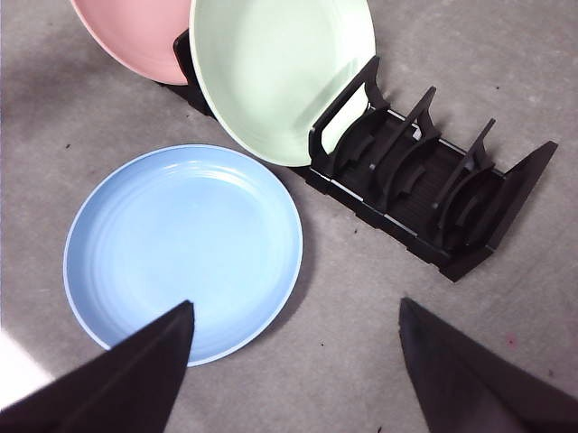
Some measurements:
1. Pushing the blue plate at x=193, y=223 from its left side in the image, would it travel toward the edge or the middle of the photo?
The middle.
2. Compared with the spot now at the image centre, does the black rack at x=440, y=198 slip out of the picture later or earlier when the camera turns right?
Later.
